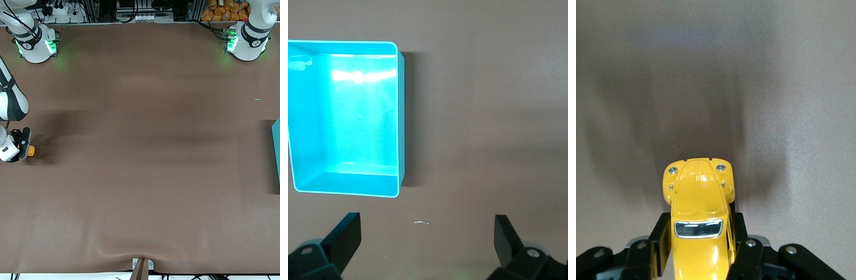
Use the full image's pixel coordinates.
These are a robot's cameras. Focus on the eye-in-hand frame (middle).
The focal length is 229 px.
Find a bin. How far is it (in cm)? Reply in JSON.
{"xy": [302, 133], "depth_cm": 51.8}
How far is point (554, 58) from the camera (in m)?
0.51
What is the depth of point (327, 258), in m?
0.11
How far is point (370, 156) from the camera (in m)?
0.59
